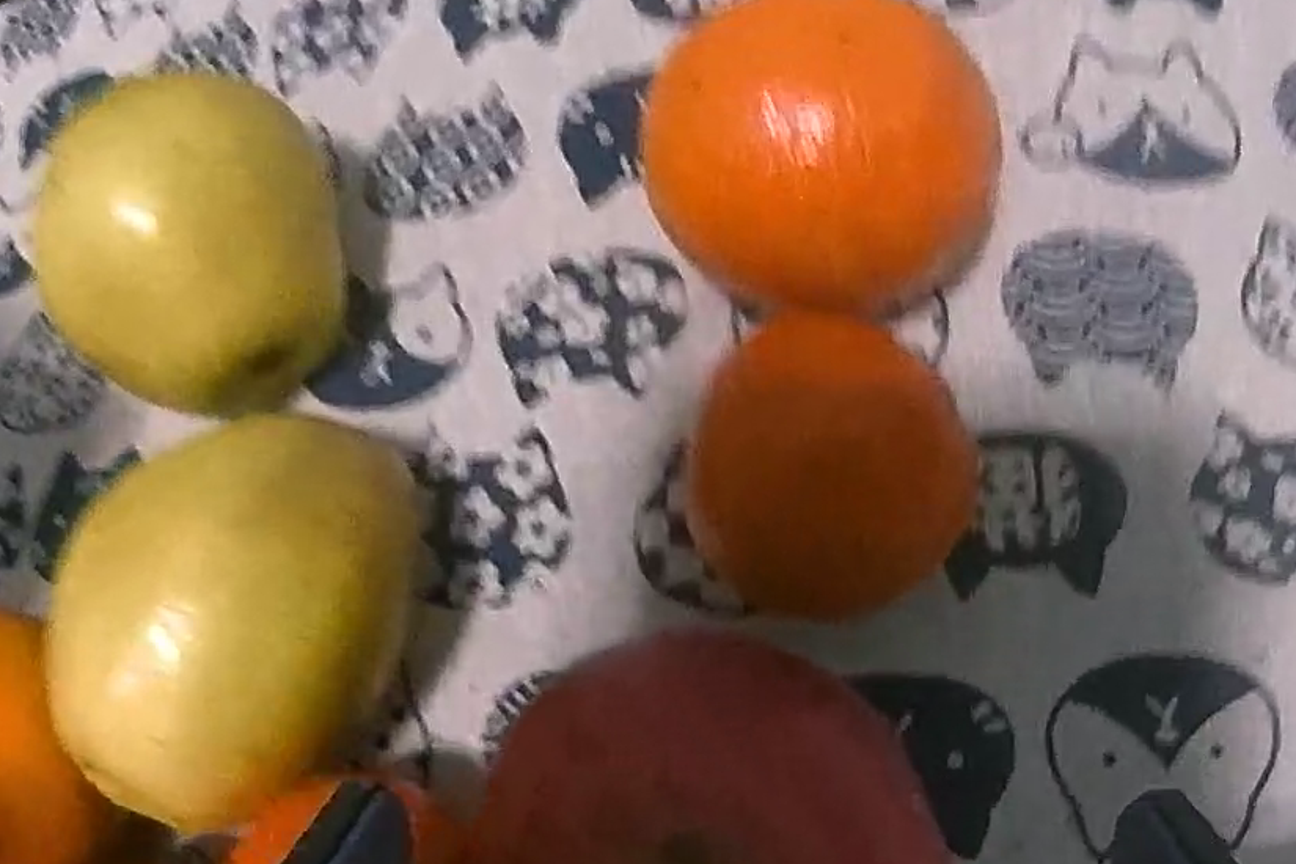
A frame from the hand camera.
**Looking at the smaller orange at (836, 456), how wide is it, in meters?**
0.046 m.

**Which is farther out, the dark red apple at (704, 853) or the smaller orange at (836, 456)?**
The smaller orange.

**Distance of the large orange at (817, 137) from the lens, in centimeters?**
14.3 cm.

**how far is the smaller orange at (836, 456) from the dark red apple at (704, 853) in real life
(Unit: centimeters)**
6.0 cm.

